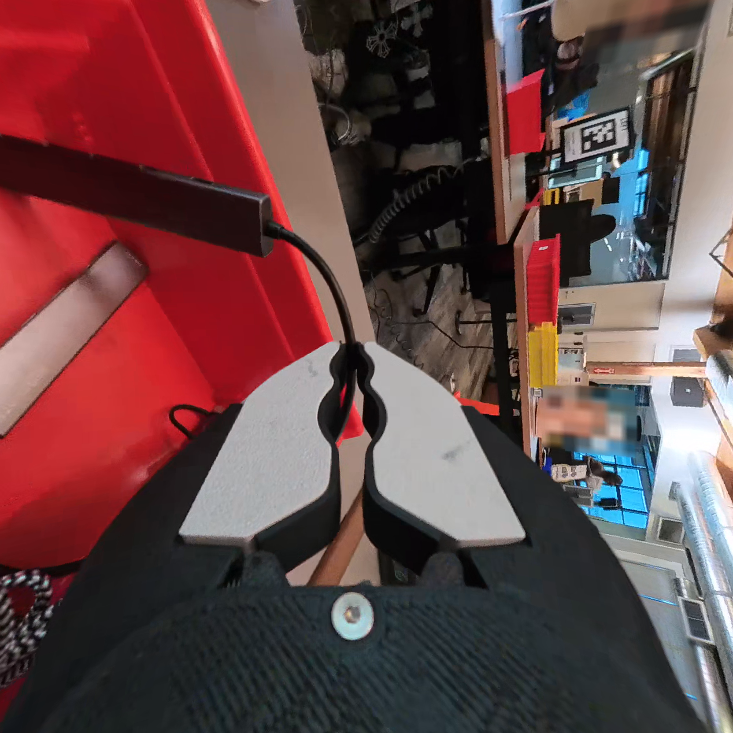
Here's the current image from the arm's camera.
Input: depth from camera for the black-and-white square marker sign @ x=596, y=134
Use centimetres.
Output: 186.3
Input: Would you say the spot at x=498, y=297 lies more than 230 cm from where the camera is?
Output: nope
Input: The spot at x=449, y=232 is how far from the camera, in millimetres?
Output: 2880
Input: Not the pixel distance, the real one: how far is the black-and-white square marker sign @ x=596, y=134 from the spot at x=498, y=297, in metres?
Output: 1.164
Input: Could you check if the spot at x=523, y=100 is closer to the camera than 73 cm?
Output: nope
